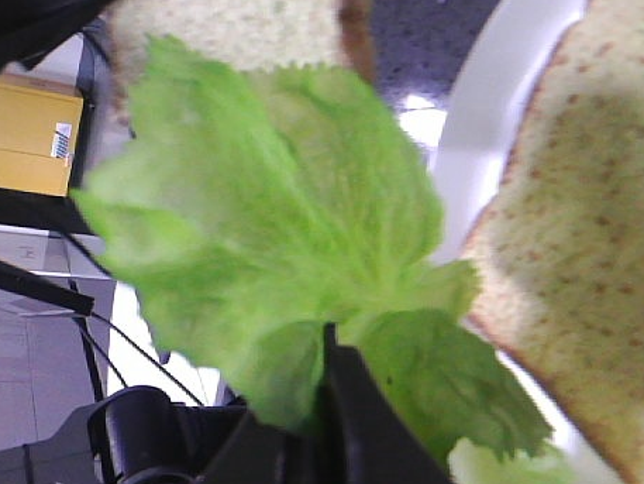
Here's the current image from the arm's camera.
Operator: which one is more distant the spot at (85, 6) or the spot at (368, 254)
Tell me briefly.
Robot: It's the spot at (85, 6).
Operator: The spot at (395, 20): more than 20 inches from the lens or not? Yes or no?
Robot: No
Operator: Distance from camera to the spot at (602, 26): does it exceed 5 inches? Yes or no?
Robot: Yes
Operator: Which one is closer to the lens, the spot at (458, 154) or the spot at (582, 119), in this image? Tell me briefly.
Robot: The spot at (582, 119), it seems.
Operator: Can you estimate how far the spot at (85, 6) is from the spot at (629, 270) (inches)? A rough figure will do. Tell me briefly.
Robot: They're about 8 inches apart.
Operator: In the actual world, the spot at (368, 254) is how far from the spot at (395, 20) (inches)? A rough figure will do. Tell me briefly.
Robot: Best guess: 9 inches.
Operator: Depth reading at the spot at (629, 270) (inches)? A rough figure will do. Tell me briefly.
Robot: Maybe 7 inches.
